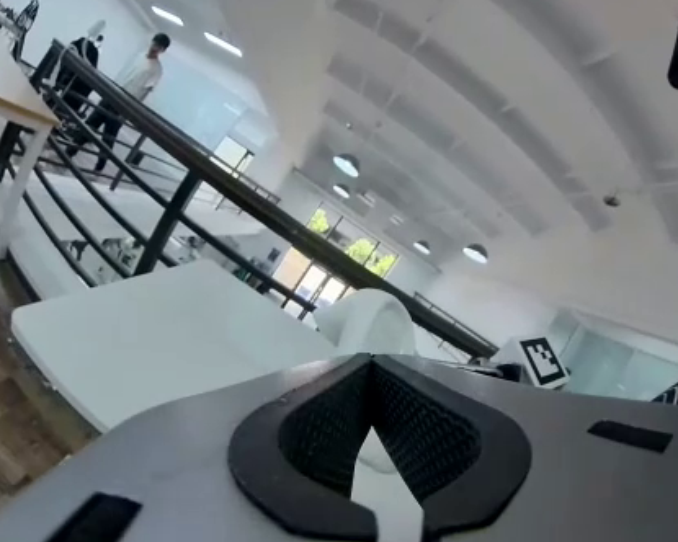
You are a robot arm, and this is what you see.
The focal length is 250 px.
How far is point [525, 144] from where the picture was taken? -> I'd estimate 270 centimetres.
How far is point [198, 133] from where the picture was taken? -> I'd estimate 473 centimetres.
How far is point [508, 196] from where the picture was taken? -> I'd estimate 390 centimetres.
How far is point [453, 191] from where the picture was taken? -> I'd estimate 491 centimetres.
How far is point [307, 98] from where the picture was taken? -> I'd estimate 434 centimetres.
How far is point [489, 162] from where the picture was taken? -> I'd estimate 350 centimetres.
